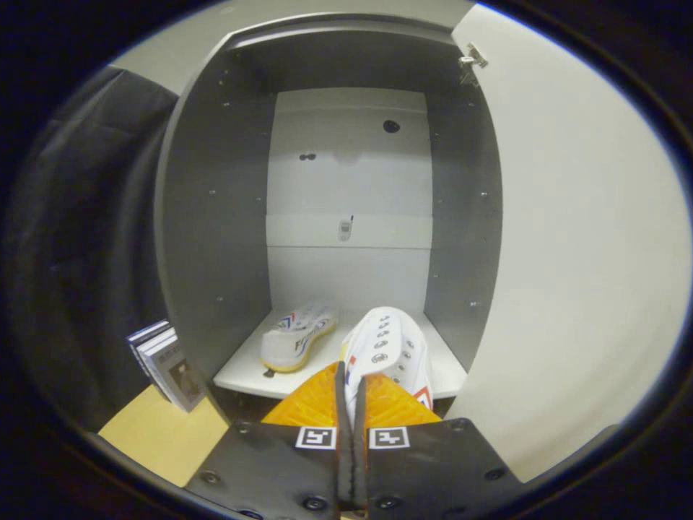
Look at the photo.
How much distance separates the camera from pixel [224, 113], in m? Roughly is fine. Its depth is about 0.23 m.
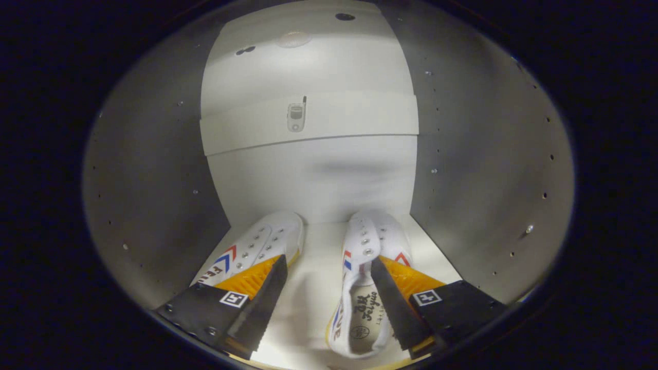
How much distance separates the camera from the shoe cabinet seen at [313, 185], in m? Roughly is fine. Its depth is about 0.25 m.
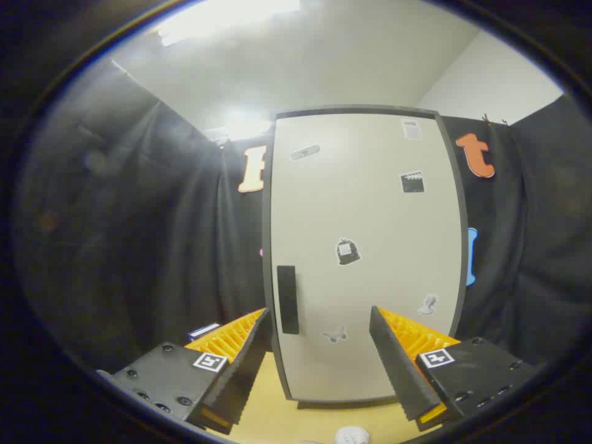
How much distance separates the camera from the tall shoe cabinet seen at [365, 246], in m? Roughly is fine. Its depth is about 0.29 m.
